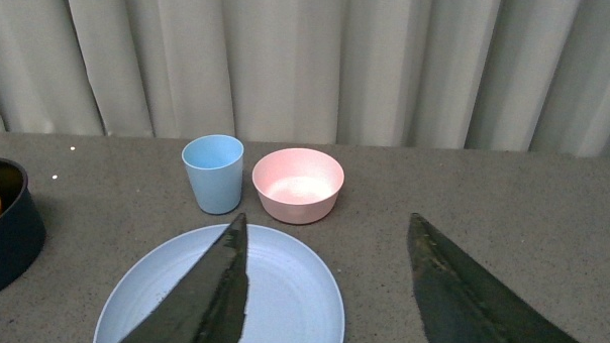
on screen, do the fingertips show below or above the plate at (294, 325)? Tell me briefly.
In the shot, the fingertips are above the plate at (294, 325).
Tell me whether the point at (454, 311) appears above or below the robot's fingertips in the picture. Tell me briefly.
The point at (454, 311) appears below the robot's fingertips in the picture.
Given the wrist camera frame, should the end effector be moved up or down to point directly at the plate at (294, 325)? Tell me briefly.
Down from the camera's view.
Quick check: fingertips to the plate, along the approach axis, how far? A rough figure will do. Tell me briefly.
Still 164 mm.
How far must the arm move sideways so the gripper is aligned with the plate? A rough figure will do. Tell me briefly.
Something like 2 mm left.
